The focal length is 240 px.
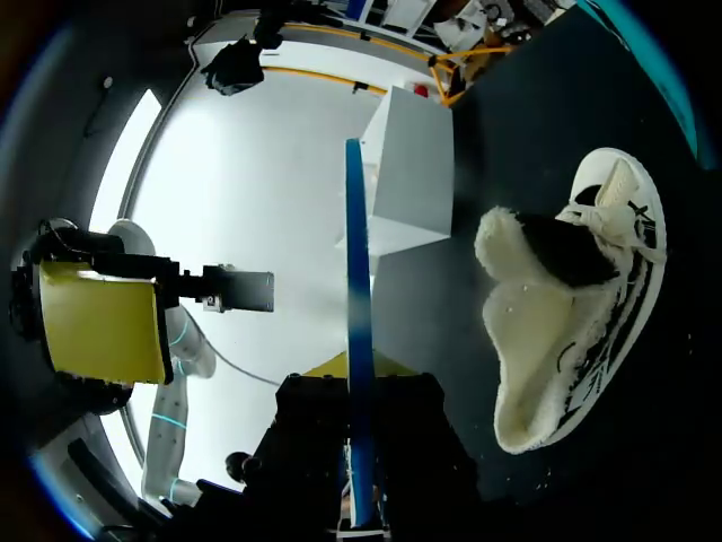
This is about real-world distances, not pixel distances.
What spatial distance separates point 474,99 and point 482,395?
0.48 meters

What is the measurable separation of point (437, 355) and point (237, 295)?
0.32m

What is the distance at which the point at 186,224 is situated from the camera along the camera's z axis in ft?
4.43

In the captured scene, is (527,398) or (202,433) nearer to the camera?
(527,398)

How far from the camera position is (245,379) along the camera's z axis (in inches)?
53.87

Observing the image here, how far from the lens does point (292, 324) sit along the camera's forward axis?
155.3cm

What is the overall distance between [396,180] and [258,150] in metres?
1.54

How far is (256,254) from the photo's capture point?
4.884 feet

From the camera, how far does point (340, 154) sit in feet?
5.22

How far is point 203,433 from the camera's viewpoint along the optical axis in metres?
1.26

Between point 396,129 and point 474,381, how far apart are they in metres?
0.41

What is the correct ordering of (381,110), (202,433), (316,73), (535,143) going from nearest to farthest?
(535,143)
(381,110)
(316,73)
(202,433)

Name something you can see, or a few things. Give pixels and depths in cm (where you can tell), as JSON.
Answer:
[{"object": "sneaker", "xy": [575, 306]}, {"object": "insole", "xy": [358, 283], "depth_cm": 8.5}]

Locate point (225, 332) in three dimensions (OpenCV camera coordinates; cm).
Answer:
(-96.2, 44.7, 142.6)

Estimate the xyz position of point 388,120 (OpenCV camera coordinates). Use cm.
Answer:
(4.5, -26.0, 36.0)

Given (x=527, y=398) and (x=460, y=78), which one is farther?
(x=460, y=78)

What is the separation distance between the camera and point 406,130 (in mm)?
367

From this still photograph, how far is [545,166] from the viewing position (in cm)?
19.3
